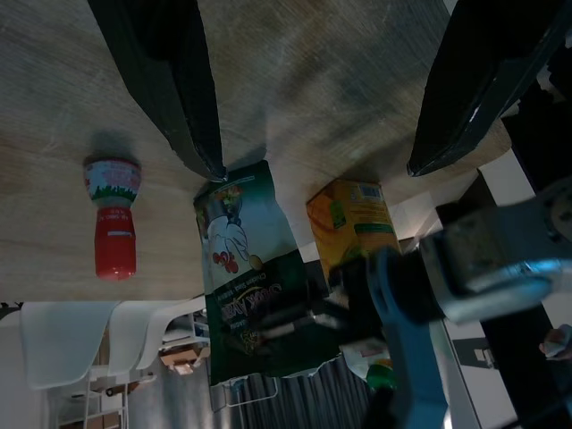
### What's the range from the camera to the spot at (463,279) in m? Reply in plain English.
In camera coordinates, the spot at (463,279) has a depth of 0.218 m.

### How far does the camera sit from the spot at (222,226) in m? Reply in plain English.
From where the picture was taken, the spot at (222,226) is about 0.321 m away.

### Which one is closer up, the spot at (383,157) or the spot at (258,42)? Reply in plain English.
For the spot at (383,157) versus the spot at (258,42), closer to the camera is the spot at (258,42).

